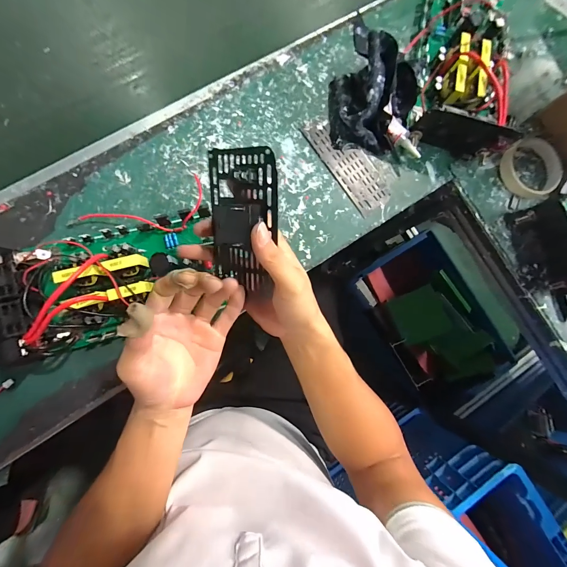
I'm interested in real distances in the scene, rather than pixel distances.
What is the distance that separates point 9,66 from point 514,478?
1028 millimetres

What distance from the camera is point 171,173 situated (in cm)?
36.2

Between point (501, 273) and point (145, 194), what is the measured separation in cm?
53.2

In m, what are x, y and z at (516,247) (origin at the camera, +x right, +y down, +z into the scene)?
(0.341, -0.054, 0.409)

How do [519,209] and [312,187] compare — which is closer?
[312,187]

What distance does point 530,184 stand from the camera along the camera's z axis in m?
0.418

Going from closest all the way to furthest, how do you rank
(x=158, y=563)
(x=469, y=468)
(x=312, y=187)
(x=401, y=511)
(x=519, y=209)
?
1. (x=158, y=563)
2. (x=401, y=511)
3. (x=312, y=187)
4. (x=519, y=209)
5. (x=469, y=468)

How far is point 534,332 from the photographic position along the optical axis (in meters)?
0.441

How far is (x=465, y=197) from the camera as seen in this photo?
0.411m

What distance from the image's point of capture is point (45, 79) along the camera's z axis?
362 millimetres

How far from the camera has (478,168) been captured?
41.3 cm

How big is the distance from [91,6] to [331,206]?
0.832 meters

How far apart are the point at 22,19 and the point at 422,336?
1.370m

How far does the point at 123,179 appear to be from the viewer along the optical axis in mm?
354

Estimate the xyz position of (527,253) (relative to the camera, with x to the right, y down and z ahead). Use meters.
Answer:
(0.362, -0.046, 0.413)

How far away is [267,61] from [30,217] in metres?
0.377

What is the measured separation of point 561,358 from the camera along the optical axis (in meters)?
0.423

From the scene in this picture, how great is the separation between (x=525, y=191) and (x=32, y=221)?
675 millimetres

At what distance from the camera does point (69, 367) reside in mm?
335

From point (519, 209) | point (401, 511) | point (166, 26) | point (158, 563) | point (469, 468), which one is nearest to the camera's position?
point (158, 563)

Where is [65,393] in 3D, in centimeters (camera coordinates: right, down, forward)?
(-26.3, 13.2, 33.1)

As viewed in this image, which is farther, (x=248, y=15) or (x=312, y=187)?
(x=248, y=15)
